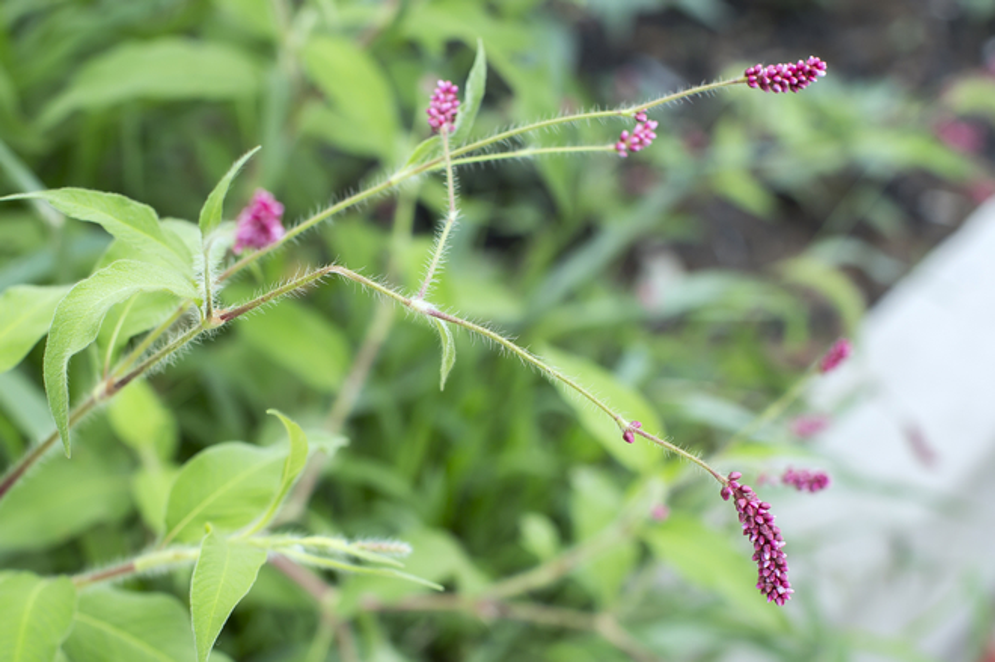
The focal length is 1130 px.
* **approx. length of the green stem at (454, 154) (m):** 0.11
* **estimated width of the green leaf at (157, 76) (m):** 0.02
